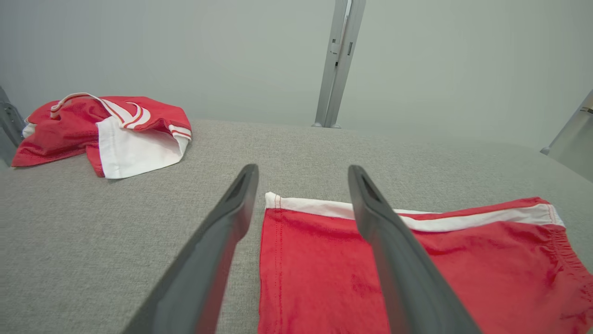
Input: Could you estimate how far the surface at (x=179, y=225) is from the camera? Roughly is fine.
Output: Roughly 9 inches from the viewpoint.
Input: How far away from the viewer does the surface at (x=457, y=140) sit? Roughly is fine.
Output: Looks like 20 inches.
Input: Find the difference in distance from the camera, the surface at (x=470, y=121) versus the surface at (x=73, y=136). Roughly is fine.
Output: It's 21 inches deeper.
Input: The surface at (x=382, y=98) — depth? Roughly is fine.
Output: Around 29 inches.
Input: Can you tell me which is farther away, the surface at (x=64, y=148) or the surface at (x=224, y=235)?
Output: The surface at (x=64, y=148) sits farther back.
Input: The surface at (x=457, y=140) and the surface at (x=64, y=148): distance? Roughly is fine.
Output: Around 28 inches.
